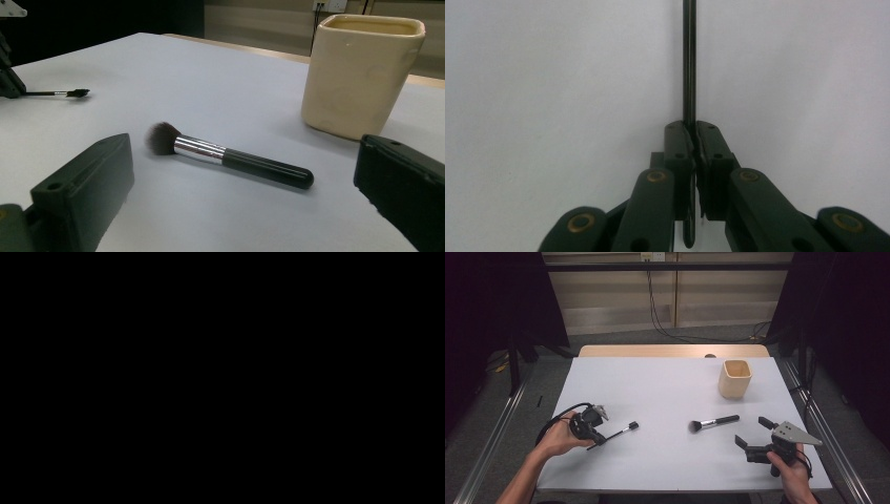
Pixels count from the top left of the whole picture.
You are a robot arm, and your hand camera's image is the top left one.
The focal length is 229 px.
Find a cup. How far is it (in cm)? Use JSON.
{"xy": [362, 74], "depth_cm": 19.8}
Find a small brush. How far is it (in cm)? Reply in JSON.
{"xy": [58, 94], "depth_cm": 34.5}
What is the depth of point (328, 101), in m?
0.228
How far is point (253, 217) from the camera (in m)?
0.172
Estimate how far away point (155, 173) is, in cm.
21.2
